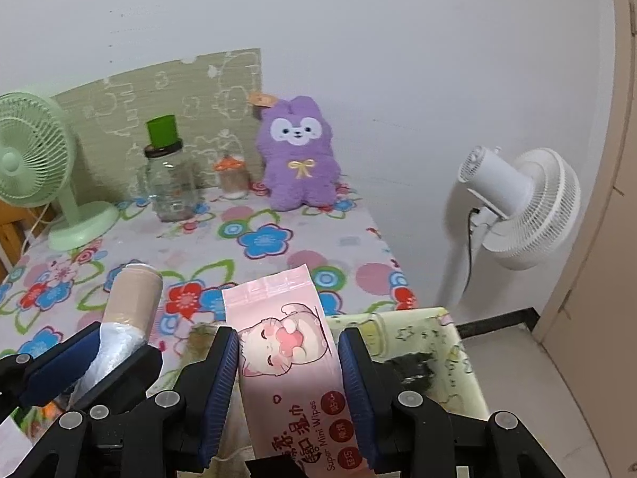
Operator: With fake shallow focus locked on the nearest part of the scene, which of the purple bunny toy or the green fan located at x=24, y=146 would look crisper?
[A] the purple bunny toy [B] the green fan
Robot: [B] the green fan
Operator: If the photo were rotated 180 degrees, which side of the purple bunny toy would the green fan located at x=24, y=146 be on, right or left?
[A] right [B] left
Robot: [A] right
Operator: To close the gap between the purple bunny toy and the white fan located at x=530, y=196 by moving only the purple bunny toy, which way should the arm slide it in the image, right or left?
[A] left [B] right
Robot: [B] right
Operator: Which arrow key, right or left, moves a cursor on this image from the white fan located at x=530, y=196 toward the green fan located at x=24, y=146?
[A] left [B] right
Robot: [A] left
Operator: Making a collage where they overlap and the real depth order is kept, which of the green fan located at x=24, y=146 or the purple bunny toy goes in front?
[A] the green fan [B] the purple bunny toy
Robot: [A] the green fan
